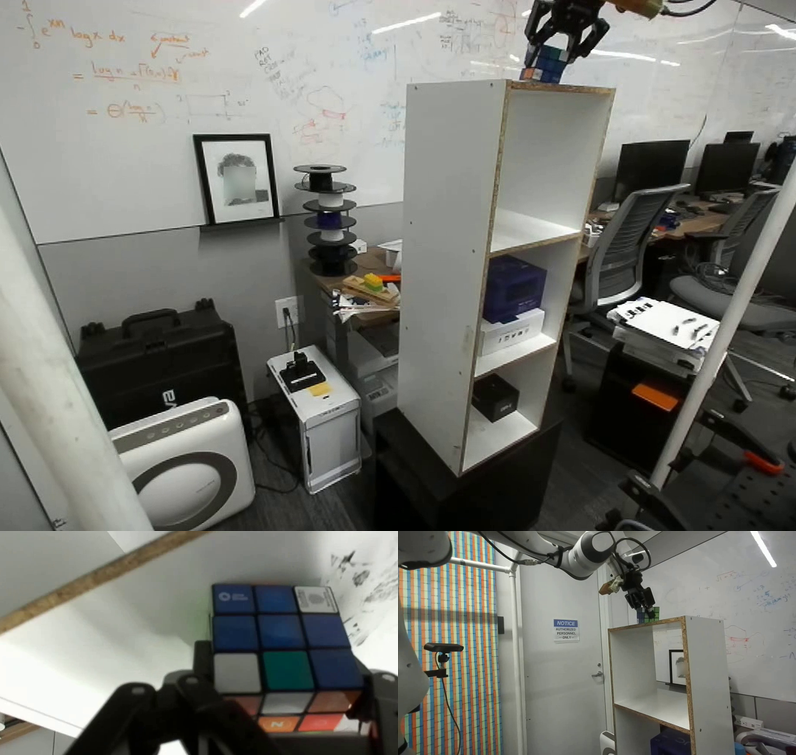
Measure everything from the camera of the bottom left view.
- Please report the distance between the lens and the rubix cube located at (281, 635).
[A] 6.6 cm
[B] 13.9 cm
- [B] 13.9 cm
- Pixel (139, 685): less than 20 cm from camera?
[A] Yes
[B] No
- [A] Yes
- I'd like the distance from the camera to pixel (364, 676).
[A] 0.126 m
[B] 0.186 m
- [A] 0.126 m
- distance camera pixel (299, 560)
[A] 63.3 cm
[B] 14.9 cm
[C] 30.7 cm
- [B] 14.9 cm
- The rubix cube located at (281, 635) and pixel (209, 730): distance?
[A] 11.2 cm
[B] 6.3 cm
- [B] 6.3 cm
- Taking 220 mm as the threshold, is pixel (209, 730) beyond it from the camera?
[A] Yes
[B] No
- [B] No
